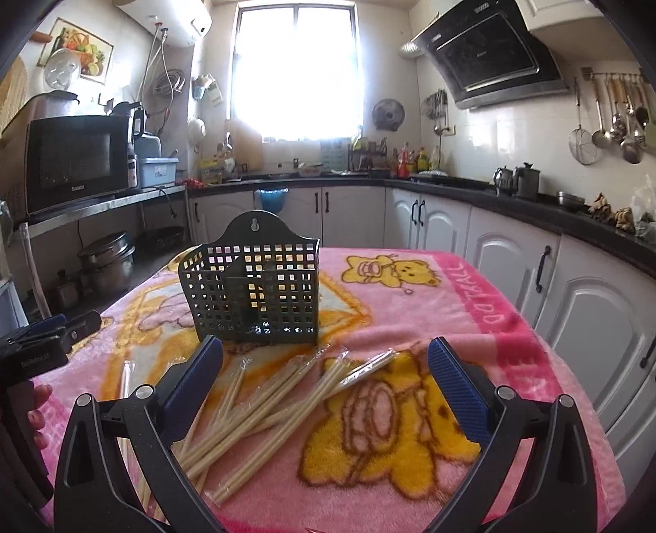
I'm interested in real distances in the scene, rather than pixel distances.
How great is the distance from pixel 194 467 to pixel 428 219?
119.2 cm

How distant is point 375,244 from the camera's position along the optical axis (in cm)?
166.2

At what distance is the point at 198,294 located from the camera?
0.962 ft

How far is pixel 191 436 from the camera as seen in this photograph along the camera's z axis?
172 millimetres

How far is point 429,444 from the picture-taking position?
170 millimetres

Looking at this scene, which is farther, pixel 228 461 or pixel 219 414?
pixel 219 414

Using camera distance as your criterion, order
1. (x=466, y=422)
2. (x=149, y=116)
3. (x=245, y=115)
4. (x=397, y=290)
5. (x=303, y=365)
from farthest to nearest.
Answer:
(x=245, y=115) > (x=149, y=116) > (x=397, y=290) > (x=303, y=365) > (x=466, y=422)

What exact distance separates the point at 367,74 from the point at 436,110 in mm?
684

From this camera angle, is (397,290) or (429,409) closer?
(429,409)

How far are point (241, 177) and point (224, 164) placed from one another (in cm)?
22.3

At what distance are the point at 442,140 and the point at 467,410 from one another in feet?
6.814

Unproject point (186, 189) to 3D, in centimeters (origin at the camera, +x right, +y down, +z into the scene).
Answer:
(-84.7, -49.0, 131.3)

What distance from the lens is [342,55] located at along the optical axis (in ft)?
5.524

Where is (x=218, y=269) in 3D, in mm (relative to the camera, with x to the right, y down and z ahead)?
(-159, -1, 350)

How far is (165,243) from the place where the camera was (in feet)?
3.802

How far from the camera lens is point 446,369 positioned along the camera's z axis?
88 millimetres

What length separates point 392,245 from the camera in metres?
1.527

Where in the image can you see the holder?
(256,287)
